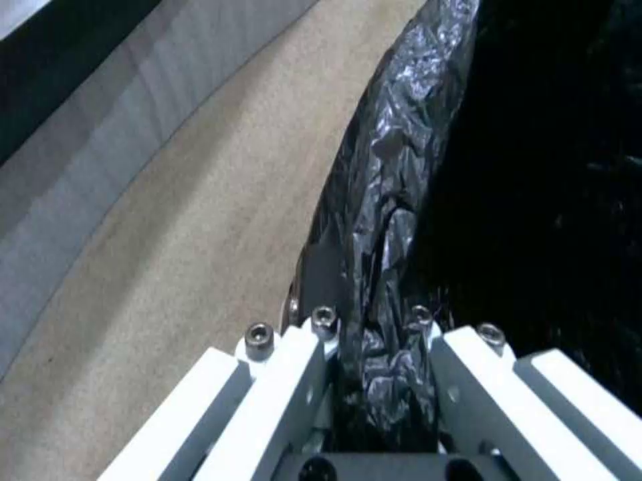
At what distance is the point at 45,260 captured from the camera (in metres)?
0.427

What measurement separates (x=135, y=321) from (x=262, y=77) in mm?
400

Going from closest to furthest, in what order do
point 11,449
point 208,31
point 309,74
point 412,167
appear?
point 412,167
point 11,449
point 208,31
point 309,74

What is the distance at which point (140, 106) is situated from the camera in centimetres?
48.6

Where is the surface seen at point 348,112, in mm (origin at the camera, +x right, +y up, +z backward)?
(50, 177, -607)

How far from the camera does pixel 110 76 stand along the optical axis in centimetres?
42.7

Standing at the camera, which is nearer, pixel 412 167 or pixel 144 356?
pixel 412 167

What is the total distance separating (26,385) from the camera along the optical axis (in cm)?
40.8

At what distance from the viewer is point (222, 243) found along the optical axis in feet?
1.623

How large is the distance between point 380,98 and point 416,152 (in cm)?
2.2

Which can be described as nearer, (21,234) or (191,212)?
(21,234)

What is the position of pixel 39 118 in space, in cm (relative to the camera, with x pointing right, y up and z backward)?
(-28.3, 9.1, -32.4)

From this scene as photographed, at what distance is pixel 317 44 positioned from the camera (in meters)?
0.682

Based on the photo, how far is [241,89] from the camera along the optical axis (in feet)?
2.040

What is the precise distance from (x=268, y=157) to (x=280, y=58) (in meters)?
0.198

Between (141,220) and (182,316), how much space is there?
14.8 cm

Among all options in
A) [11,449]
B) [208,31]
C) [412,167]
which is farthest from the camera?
[208,31]

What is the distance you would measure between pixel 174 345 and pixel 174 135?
0.287 m

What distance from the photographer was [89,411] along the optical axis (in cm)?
39.9

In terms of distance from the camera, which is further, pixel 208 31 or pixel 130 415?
pixel 208 31

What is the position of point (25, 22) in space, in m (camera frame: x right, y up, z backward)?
(-0.246, 0.135, -0.269)

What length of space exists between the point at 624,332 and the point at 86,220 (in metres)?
0.602

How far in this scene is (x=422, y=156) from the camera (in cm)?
11.8
